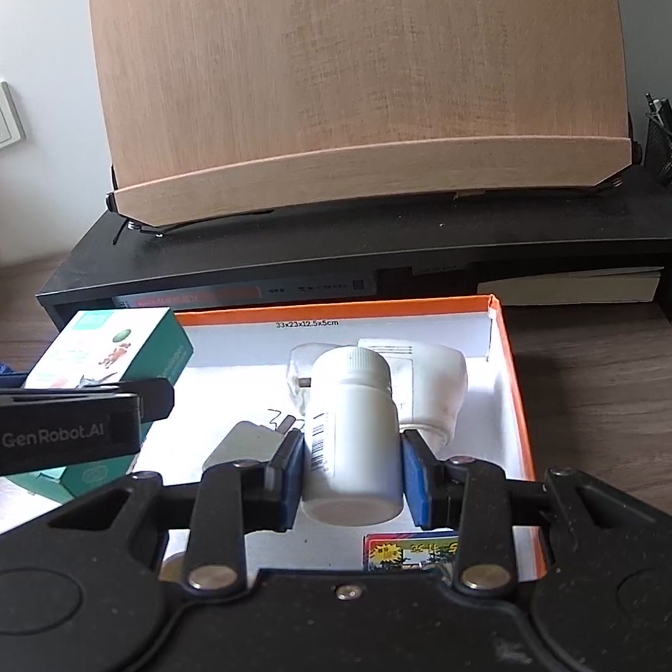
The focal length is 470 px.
Prompt: For a 1 centimetre opening, is the white pill bottle at x=351, y=421 narrow enough? Format: JSON
Response: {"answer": false}

